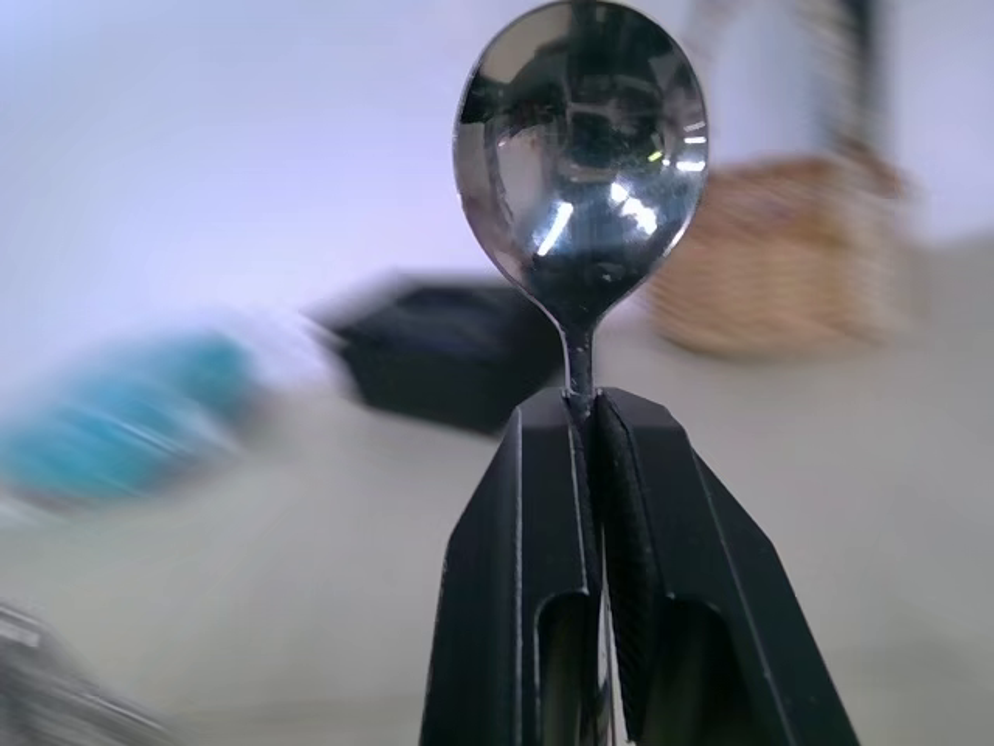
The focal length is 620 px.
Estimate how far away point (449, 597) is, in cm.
6.0
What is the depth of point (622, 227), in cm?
10.8
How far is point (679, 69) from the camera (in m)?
0.107
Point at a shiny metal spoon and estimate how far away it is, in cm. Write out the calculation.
Position in the image: (581, 125)
Opposite edges: (455, 134), (670, 248)
Apparent span = sqrt((670 - 455)^2 + (248 - 134)^2) = 243 px
Real span ≈ 4.3 cm
Depth = focal length * real span / apparent span = 620 * 4.3 / 243 = 11.0 cm
